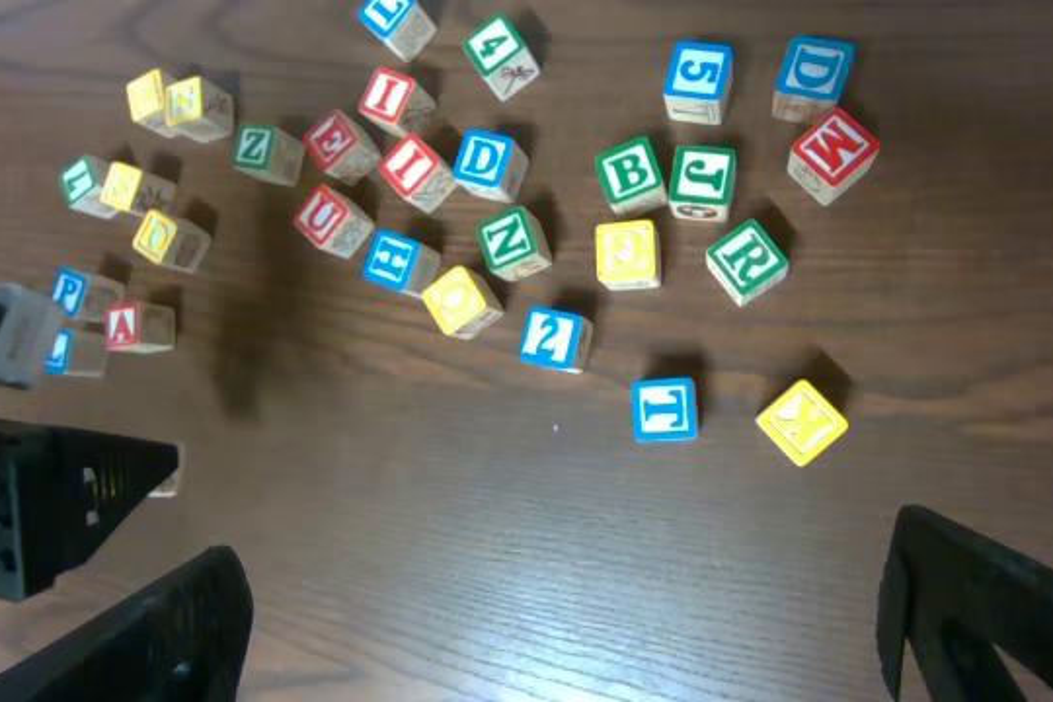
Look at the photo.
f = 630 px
**If the image were flipped horizontally, which would be further left, the wooden block at [835, 149] or the blue-lettered cube at [558, 332]?**
the wooden block

**Suppose the blue-lettered cube at [558, 332] stays put and the yellow cube at [800, 420] is blown away from it. Would the yellow cube at [800, 420] drift to the right in the photo?**
yes

**For an arm entering from the left edge of the camera's view, which of the yellow cube at [800, 420] or the yellow-faced wooden cube at [459, 299] is first in line?**
the yellow-faced wooden cube

**After turning this image a quarter turn counterclockwise, is the yellow-faced wooden cube at [459, 299] above or below the wooden block at [835, 149]?**
below

